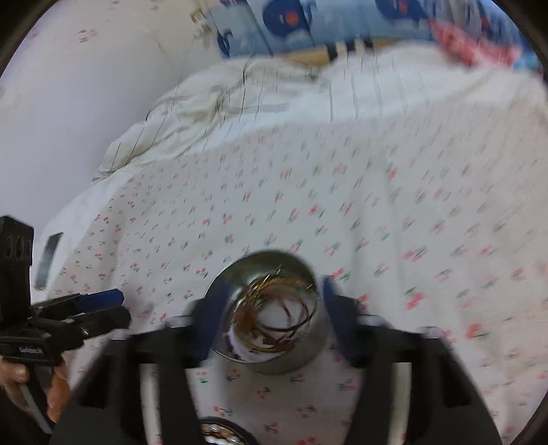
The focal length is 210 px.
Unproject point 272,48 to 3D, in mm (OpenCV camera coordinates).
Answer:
(-11, -760, 641)

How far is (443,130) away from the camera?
0.213 meters

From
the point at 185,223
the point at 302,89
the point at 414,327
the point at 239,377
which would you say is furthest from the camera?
the point at 302,89

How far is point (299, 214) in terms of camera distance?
0.248 meters

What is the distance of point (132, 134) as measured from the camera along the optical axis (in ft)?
1.683

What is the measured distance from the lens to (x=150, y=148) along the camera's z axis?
56.2 cm

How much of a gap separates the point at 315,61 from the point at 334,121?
458mm

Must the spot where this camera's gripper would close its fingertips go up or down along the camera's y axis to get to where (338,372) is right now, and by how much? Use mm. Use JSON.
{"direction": "down", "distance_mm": 69}

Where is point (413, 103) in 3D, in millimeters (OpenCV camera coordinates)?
(285, -261, 306)

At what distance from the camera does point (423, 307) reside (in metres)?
0.122

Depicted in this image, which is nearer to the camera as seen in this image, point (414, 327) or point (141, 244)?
point (414, 327)

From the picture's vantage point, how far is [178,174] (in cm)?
48.5

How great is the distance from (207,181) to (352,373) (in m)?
0.375

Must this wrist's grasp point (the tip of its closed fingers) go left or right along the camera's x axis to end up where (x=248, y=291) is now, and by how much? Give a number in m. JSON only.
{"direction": "left", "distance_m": 0.026}

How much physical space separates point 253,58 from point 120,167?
67.0 centimetres

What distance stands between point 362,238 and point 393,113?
30.4 centimetres

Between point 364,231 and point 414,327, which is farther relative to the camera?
point 364,231

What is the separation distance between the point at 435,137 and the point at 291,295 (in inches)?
11.35

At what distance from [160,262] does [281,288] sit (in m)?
0.197

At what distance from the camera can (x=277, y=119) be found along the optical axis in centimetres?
43.7

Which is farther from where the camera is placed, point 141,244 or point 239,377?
point 141,244

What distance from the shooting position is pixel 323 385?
12.1cm

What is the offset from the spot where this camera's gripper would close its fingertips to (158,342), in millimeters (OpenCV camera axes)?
(-49, 9, -62)

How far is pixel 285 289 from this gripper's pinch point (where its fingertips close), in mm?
59

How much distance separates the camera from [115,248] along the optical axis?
350mm

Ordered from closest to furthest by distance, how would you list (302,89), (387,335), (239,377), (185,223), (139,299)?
(387,335) → (239,377) → (139,299) → (185,223) → (302,89)

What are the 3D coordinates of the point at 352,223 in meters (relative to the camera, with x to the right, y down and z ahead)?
(0.079, -0.006, 0.209)
